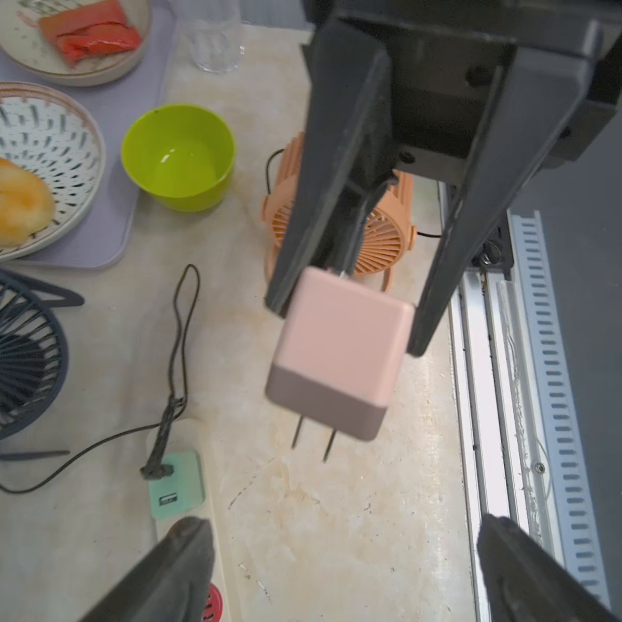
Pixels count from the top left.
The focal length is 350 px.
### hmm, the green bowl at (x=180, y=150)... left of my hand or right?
Left.

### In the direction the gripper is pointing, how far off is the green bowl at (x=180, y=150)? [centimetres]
Approximately 37.5 centimetres.

